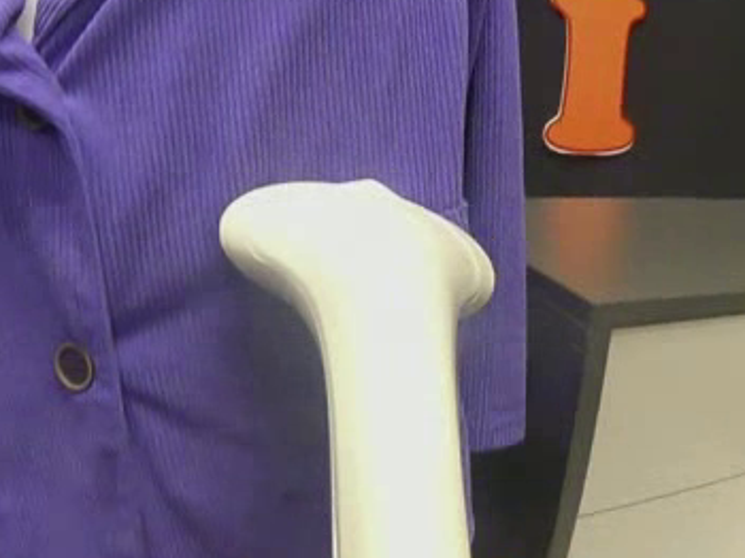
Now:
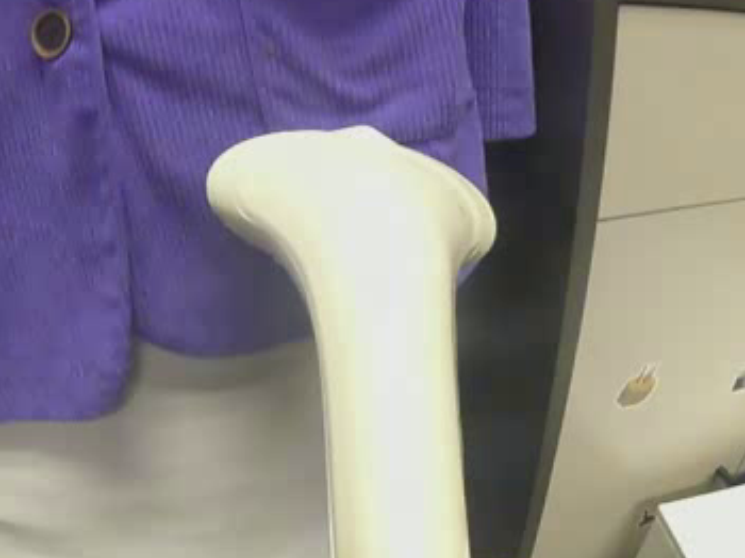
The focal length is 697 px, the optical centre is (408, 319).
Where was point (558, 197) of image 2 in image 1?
[543, 490]
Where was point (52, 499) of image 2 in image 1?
out of view
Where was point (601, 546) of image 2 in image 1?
out of view
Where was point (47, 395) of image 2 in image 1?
out of view
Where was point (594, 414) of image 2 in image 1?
out of view
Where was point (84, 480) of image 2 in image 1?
out of view
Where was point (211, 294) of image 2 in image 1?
out of view
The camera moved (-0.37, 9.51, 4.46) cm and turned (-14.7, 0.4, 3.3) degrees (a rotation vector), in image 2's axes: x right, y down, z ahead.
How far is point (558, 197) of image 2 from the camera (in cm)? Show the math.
Match in image 1: (543, 490)
Lens distortion: too large to triangulate
Depth ≈ 41.6 cm
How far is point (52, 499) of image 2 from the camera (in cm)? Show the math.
Match in image 1: out of view, so can't triangulate
Depth ≈ 37.7 cm
